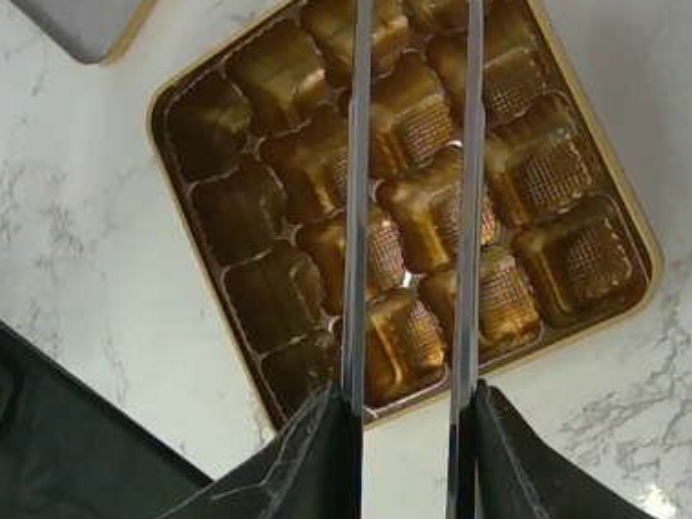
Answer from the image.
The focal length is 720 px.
is the spot at (579,496) further away than 5.3 cm from cam
Reply YES or NO.
YES
Give an estimate of the distance between the spot at (218,503) and the spot at (285,167). (Unit: centimeters) Number only.
25.6
Okay, the spot at (680,399) versus the spot at (218,503): which one's closer to the camera?
spot at (218,503)
